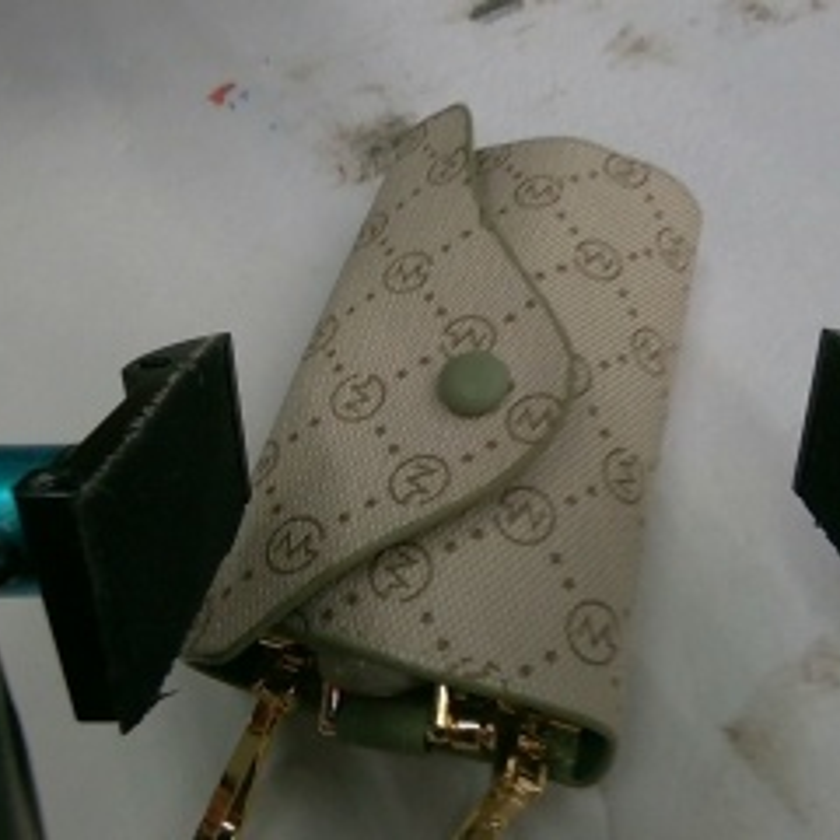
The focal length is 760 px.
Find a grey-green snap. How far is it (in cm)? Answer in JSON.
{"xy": [474, 379], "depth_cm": 10.9}
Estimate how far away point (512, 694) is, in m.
0.10
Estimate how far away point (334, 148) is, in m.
0.19
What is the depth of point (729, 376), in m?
0.15
